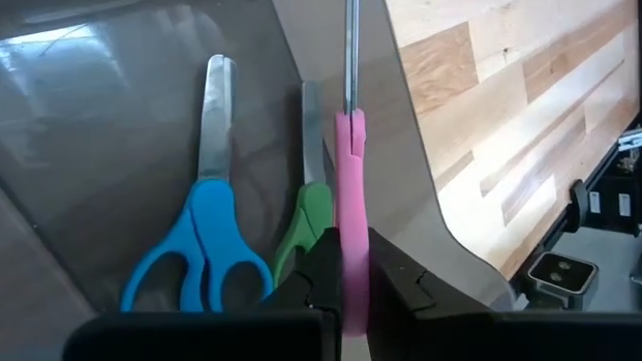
the spot at <179, 262> depth from viewpoint (inches): 5
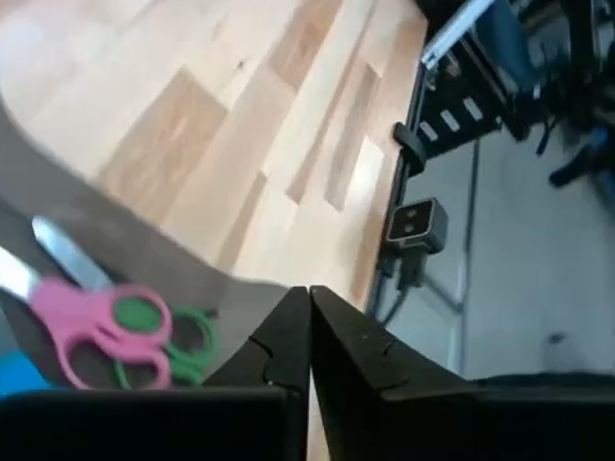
the spot at <606, 338> depth from viewpoint (inches): 141
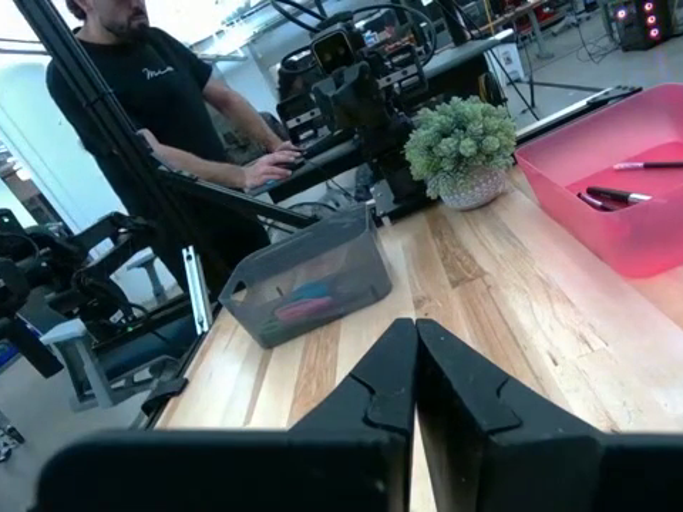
the spot at <2, 88> depth from viewpoint (inches): 149
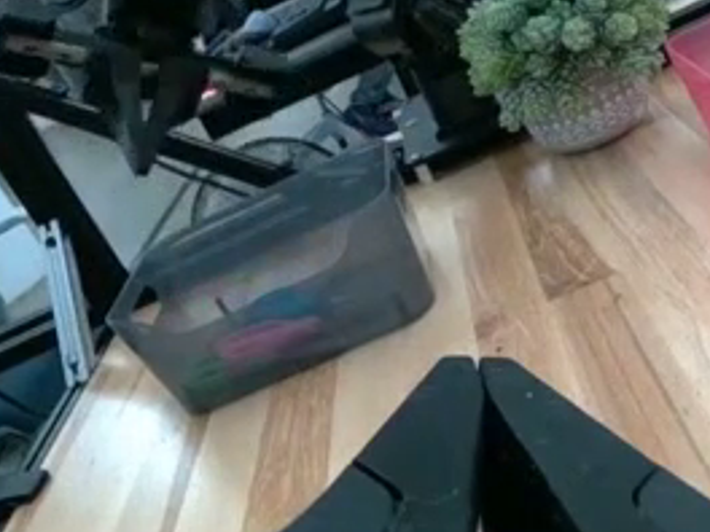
the spot at <614, 41> depth from viewpoint (inches): 22
